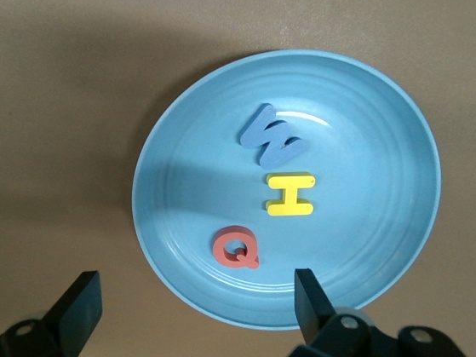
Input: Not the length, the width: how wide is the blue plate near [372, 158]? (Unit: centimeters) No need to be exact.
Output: It measures about 20 cm.
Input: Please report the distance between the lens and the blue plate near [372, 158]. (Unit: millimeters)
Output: Around 223 mm.
